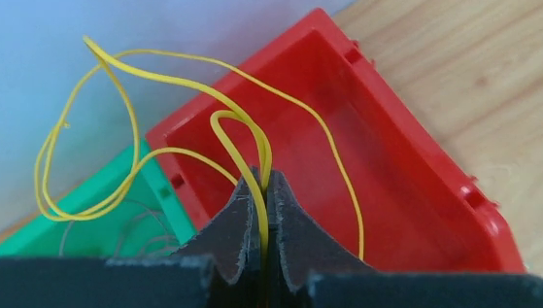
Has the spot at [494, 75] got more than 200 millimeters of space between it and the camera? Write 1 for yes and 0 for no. 1
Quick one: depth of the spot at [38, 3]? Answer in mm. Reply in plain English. Looks like 173 millimeters.
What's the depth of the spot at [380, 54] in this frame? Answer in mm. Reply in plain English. Maybe 286 millimeters.
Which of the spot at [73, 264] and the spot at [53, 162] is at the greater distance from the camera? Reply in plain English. My answer is the spot at [53, 162].
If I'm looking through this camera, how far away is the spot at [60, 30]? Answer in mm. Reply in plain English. The spot at [60, 30] sits about 191 millimeters away.
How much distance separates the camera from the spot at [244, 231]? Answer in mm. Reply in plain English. 91 millimeters from the camera.
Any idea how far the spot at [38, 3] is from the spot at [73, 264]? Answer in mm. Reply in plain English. The distance is about 177 millimeters.
